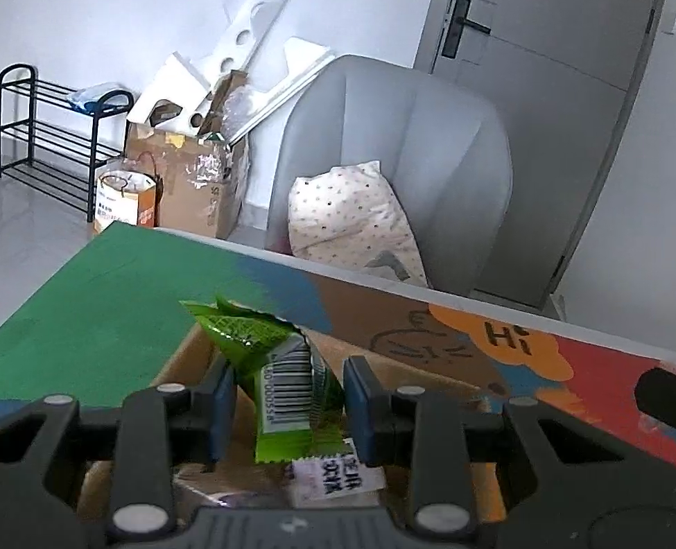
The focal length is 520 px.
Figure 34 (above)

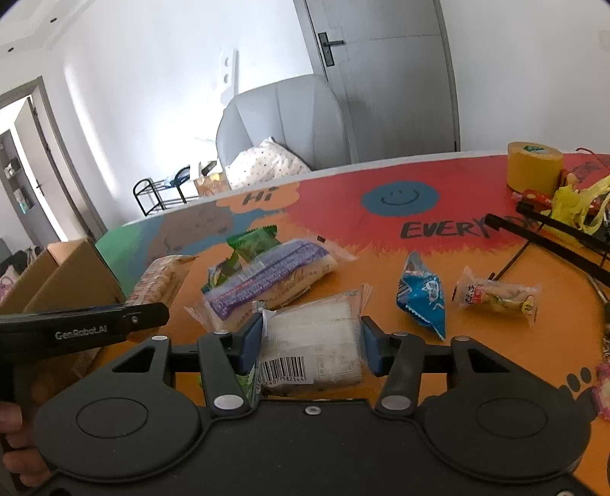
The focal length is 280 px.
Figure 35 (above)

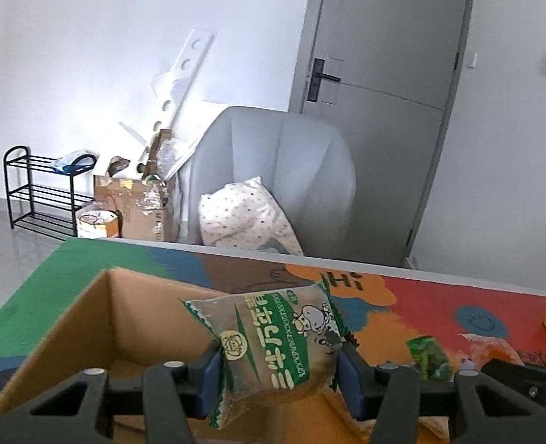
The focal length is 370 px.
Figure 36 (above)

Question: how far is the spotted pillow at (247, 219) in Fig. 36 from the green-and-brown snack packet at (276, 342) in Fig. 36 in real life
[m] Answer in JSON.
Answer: {"answer_m": 0.854}

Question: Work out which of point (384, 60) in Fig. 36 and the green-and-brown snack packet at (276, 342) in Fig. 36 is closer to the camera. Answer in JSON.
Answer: {"answer": "green-and-brown snack packet at (276, 342) in Fig. 36"}

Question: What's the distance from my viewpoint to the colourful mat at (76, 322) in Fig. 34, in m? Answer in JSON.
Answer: {"answer_m": 0.368}

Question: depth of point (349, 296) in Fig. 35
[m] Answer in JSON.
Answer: {"answer_m": 0.142}

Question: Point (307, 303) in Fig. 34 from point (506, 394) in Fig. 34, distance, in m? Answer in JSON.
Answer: {"answer_m": 0.201}

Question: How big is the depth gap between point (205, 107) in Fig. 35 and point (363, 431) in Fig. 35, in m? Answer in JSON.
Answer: {"answer_m": 1.723}

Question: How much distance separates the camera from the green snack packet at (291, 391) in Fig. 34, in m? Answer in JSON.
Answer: {"answer_m": 0.138}

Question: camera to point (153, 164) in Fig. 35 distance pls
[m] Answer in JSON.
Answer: {"answer_m": 2.109}

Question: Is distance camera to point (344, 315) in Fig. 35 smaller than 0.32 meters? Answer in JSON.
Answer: {"answer": true}

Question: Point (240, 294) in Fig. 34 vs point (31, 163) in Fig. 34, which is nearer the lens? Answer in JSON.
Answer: {"answer": "point (240, 294) in Fig. 34"}

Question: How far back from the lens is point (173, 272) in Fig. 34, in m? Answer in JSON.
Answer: {"answer_m": 0.466}

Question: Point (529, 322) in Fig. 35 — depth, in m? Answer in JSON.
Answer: {"answer_m": 0.150}

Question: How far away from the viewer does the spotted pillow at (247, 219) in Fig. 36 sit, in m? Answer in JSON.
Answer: {"answer_m": 0.986}

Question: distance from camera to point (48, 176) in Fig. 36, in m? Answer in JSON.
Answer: {"answer_m": 1.990}

